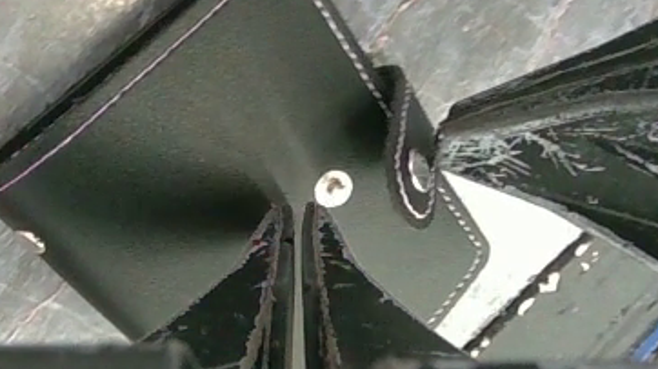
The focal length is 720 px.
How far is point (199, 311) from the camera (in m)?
0.09
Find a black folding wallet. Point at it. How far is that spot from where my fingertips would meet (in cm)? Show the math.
Where the fingertips would meet: pixel (297, 229), depth ~ 14.9 cm
Black folding wallet: pixel (144, 182), depth ~ 14.2 cm
Ahead = object depth - fingertip depth = 14.2 - 14.9 = -0.7 cm
Right of the fingertips ~ -3.0 cm
Down from the fingertips ~ -1.0 cm
Total distance = sqrt(ahead**2 + right**2 + down**2) = sqrt((-0.7)**2 + (-3.0)**2 + (-1.0)**2) = 3.2 cm
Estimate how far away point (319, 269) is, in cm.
10.7
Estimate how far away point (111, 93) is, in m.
0.14
